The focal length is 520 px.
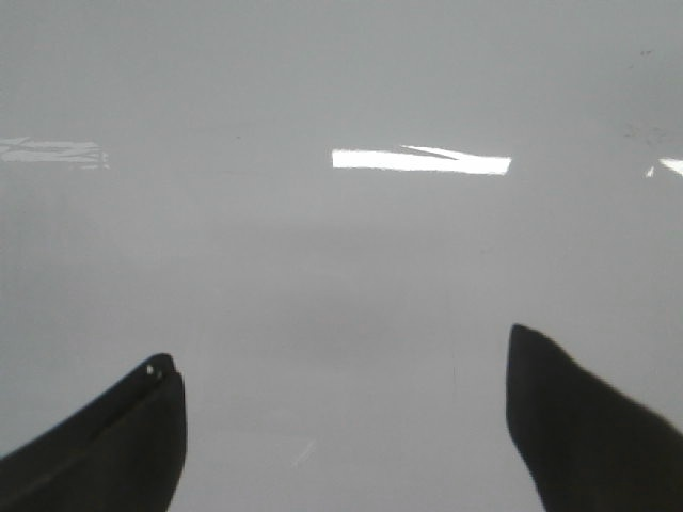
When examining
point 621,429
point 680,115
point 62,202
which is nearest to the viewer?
point 621,429

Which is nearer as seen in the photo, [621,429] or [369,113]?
[621,429]

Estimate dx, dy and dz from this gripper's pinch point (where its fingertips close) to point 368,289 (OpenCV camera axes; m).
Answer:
(0.020, 0.003, 0.284)

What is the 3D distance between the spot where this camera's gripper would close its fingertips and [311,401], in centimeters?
30.9

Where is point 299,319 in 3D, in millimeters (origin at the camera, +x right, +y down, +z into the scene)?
(-30, 59, 406)

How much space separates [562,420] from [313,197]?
0.319 m

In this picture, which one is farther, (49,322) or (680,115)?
(49,322)

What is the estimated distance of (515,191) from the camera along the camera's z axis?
1.272 feet

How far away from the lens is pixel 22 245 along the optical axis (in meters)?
0.418

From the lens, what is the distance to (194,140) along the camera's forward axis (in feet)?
1.313

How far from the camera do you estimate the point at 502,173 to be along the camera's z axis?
0.388 meters

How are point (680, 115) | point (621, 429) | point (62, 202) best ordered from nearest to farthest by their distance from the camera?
point (621, 429) < point (680, 115) < point (62, 202)

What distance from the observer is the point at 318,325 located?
40.5cm

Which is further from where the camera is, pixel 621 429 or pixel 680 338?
pixel 680 338

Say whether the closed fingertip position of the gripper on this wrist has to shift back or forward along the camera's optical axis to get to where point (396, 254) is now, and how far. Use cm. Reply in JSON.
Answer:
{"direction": "forward", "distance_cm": 28.0}

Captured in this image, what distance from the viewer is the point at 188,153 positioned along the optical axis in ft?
1.316

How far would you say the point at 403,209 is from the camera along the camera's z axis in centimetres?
39.4

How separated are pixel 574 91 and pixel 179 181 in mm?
299

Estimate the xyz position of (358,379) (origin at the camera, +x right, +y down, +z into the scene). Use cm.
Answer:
(1.5, 10.5, 40.6)

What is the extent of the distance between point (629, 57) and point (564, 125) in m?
0.065

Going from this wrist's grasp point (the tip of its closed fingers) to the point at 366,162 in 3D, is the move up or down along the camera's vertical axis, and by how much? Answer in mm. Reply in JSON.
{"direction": "up", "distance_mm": 93}

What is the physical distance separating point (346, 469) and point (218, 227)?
21.4 centimetres

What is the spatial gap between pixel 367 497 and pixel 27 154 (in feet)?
1.235

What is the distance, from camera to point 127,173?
406 mm

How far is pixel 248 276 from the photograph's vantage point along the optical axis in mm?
406

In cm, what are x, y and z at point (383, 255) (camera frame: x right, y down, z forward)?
(3.4, 0.9, 39.8)

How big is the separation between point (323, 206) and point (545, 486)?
0.311 metres
